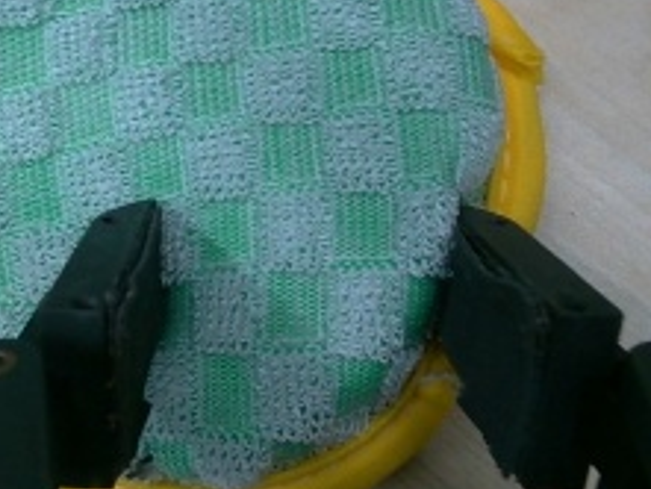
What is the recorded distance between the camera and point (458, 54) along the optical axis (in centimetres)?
10.0

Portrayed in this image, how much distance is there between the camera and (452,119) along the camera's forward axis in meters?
0.099

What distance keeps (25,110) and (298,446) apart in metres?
0.070

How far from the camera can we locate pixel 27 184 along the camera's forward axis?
3.90 inches

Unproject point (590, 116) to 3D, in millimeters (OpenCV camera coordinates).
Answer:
(50, -25, 129)

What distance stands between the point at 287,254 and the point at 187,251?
1.6cm

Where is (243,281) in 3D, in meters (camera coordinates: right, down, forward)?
(-0.013, 0.006, 0.098)

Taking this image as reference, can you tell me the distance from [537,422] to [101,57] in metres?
0.083

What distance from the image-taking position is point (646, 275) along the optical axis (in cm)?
12.3

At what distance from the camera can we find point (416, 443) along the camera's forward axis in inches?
3.85

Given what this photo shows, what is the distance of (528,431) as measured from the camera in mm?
74

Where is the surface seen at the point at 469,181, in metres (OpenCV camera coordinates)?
(0.020, -0.009, 0.093)

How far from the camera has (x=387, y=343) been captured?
0.089m

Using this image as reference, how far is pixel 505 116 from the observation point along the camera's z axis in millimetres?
102

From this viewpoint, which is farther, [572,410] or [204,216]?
[204,216]

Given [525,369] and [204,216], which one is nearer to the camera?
[525,369]

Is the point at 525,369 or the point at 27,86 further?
the point at 27,86

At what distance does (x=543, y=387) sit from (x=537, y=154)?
49mm

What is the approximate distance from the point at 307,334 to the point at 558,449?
3.7 centimetres

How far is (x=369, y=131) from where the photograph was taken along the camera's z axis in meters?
0.103

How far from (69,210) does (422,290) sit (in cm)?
5.5
